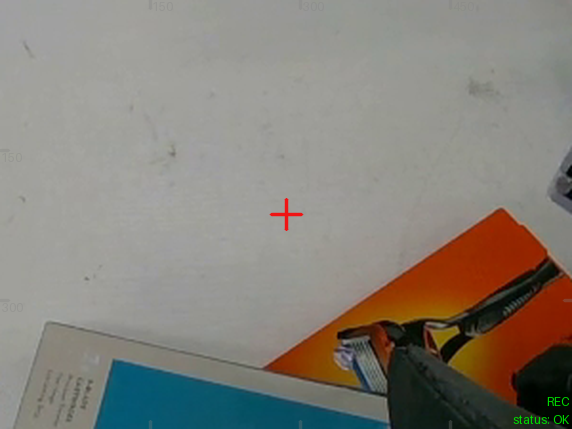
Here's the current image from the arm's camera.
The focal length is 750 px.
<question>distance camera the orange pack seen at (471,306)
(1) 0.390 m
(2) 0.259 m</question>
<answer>1</answer>
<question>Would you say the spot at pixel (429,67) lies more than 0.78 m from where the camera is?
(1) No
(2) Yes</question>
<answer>1</answer>
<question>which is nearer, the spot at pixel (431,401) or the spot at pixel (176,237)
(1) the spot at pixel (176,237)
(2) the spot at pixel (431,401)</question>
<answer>2</answer>
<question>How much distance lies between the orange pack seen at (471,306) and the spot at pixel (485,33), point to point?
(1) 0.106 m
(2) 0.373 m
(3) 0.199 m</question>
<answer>3</answer>
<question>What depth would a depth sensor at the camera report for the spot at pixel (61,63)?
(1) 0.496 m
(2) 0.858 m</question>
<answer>1</answer>
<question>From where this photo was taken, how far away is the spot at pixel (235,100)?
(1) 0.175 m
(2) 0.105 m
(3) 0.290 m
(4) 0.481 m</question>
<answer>4</answer>
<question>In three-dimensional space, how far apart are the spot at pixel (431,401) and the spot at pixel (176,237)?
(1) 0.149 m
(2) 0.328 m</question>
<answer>2</answer>
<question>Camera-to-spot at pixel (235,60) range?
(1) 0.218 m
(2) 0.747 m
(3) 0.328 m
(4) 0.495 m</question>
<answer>4</answer>
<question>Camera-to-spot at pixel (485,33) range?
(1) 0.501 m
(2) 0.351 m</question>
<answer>1</answer>
